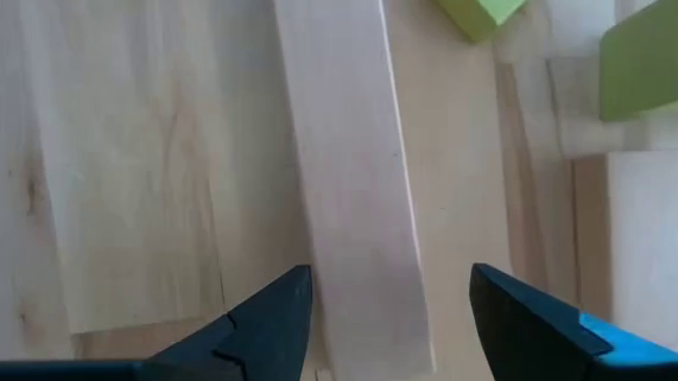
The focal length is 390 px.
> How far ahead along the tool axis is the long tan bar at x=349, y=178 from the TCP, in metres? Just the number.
0.005
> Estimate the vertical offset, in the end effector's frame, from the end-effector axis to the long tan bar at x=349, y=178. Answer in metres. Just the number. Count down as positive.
-0.028
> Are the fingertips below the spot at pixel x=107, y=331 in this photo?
no
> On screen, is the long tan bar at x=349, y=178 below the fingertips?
no
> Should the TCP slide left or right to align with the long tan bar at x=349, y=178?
left
